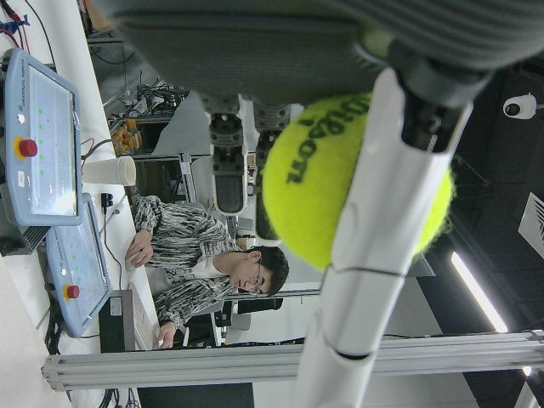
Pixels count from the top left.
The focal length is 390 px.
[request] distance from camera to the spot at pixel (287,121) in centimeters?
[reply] 16.9 cm from the camera.
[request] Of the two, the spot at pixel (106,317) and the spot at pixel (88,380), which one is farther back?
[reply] The spot at pixel (106,317) sits farther back.
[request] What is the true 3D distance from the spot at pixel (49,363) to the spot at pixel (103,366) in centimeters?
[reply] The distance is about 10.0 cm.
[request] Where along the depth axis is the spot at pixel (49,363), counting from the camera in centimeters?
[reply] About 69.3 cm from the camera.
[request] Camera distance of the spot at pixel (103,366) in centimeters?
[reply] About 68.3 cm from the camera.
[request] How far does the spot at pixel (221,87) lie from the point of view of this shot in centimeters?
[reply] That's 10.8 cm.
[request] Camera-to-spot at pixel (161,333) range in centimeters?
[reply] The depth is 161.3 cm.
